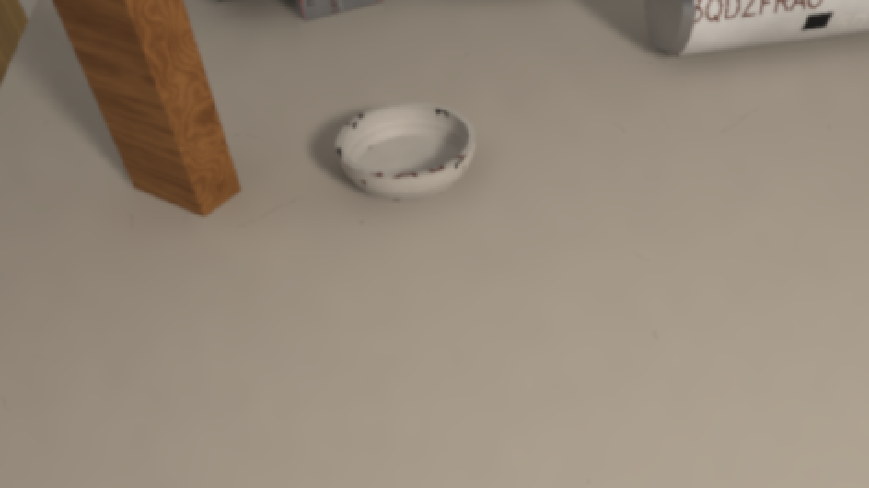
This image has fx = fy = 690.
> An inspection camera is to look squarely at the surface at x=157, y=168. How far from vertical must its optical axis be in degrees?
90
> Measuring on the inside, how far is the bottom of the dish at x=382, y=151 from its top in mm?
13
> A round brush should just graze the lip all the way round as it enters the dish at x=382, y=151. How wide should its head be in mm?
54
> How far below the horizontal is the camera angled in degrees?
40
